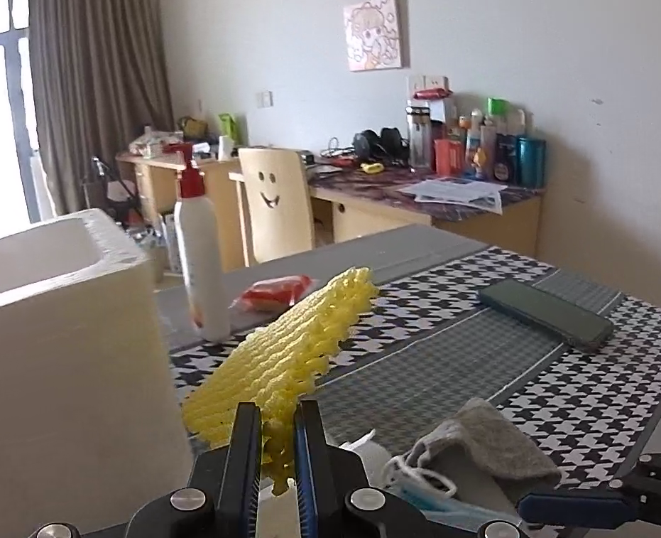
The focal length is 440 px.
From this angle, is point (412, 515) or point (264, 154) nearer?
point (412, 515)

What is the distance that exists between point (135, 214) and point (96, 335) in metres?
3.054

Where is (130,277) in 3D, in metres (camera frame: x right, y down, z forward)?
(-0.090, 0.003, 0.183)

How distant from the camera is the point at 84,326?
0.570ft

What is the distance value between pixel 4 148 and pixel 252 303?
12.009ft

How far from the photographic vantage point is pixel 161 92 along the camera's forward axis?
11.235ft

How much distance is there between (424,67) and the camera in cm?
145.0

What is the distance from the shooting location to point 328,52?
71.40 inches

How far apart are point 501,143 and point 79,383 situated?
1.327 meters

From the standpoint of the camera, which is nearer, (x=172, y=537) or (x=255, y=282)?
(x=172, y=537)

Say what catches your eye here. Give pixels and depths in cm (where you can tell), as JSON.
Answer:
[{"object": "yellow foam net", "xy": [283, 350]}, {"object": "cluttered desk", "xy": [422, 204], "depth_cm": 96.6}]

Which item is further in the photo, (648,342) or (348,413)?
(648,342)

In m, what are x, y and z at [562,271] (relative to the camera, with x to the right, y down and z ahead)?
(0.351, -0.003, 0.594)

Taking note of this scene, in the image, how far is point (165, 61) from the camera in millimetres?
3351

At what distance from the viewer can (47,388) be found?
0.167 m

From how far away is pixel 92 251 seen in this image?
0.974 feet

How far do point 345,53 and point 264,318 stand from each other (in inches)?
63.15

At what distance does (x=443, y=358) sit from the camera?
39.4 cm
